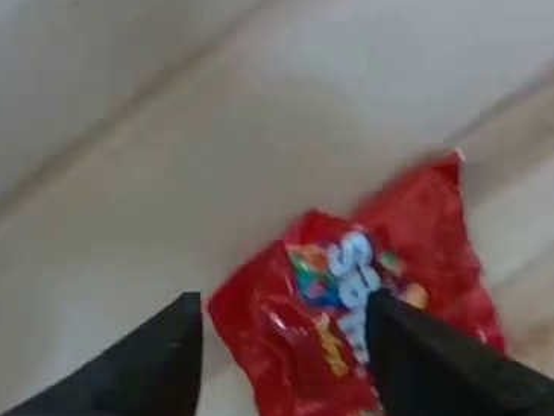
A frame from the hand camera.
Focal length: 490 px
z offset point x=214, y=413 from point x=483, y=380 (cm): 7.3
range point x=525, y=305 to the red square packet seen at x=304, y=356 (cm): 7.4
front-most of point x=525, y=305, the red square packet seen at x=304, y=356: red square packet seen at x=304, y=356
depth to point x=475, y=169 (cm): 13.7
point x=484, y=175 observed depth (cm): 13.8
